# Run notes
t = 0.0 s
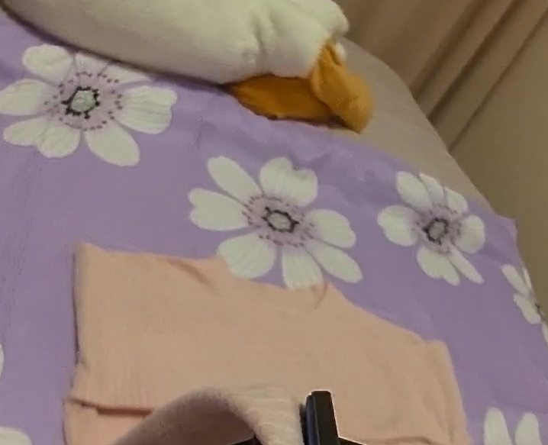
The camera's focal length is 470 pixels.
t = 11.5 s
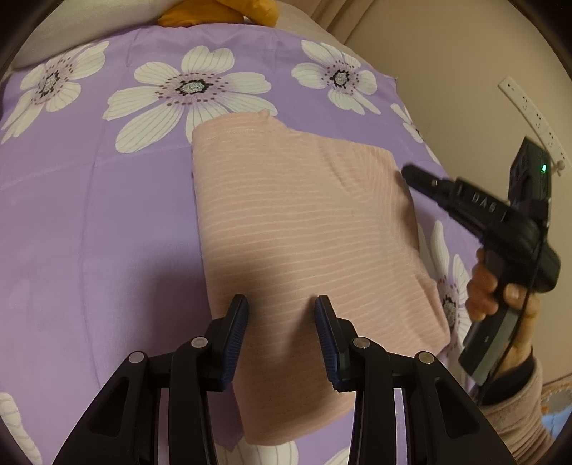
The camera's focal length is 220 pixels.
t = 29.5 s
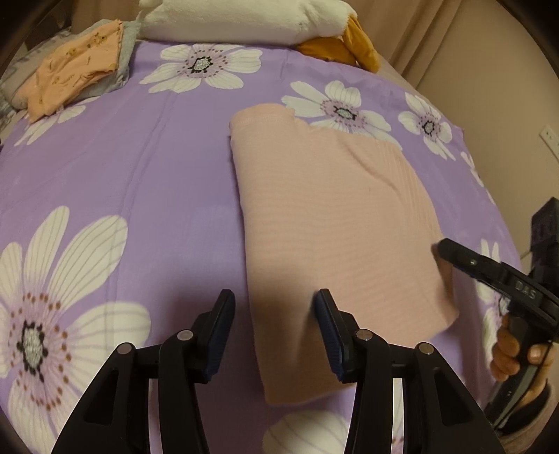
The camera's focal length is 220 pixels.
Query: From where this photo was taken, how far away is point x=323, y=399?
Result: Approx. 11 centimetres.
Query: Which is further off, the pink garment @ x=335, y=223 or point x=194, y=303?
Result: The pink garment @ x=335, y=223.
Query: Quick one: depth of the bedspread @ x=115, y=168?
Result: Approx. 16 centimetres.
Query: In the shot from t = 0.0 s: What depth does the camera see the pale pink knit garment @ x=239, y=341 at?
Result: Approx. 38 centimetres.
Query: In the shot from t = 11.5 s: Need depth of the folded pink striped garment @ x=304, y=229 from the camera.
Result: Approx. 14 centimetres.
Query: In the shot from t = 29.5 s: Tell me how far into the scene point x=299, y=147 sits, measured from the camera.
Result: Approx. 17 centimetres.
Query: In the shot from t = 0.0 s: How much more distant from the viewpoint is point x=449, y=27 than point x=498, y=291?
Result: Approx. 63 centimetres.
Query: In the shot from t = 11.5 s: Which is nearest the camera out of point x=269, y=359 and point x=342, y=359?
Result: Point x=342, y=359.
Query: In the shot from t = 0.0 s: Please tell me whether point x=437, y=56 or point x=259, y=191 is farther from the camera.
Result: Point x=437, y=56.
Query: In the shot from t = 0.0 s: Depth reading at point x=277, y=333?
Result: Approx. 41 centimetres.
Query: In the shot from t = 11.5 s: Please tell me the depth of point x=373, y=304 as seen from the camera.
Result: Approx. 14 centimetres.
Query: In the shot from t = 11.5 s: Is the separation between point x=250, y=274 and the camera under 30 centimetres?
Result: Yes.
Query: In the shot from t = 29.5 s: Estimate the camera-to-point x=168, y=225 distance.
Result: Approx. 14 centimetres.
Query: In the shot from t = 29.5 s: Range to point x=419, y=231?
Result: Approx. 16 centimetres.
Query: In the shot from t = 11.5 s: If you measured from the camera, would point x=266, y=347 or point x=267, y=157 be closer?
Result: Point x=266, y=347.
